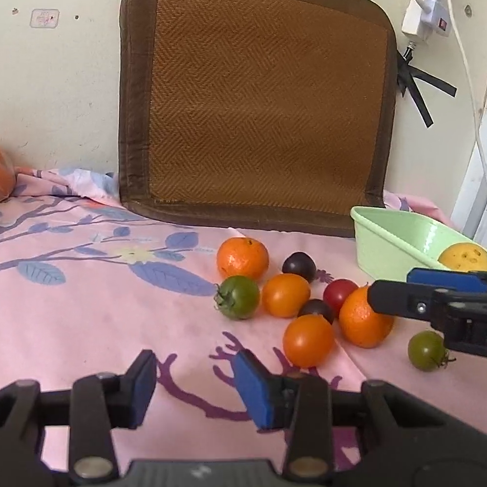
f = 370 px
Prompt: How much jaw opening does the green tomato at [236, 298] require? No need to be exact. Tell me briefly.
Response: Around 3 centimetres, I'd say.

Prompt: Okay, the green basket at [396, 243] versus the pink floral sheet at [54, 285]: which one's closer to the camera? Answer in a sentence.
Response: That would be the pink floral sheet.

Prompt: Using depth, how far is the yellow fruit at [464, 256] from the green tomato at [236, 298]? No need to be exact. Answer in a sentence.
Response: My estimate is 24 centimetres.

